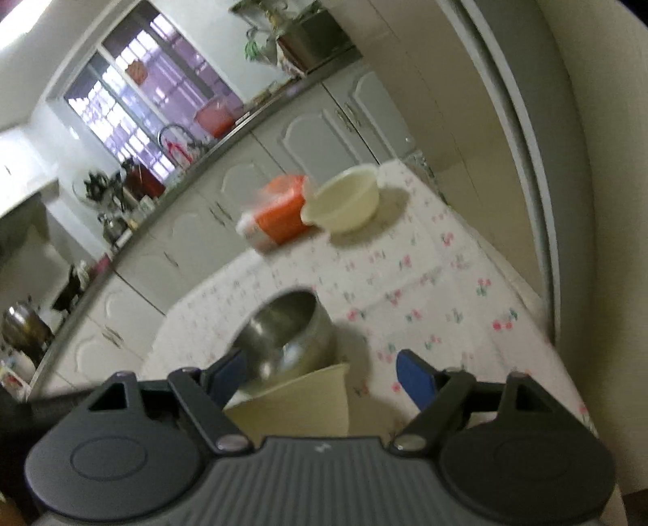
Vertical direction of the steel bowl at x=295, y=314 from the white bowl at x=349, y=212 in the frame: down
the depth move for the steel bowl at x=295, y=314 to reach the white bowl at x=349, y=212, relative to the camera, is farther
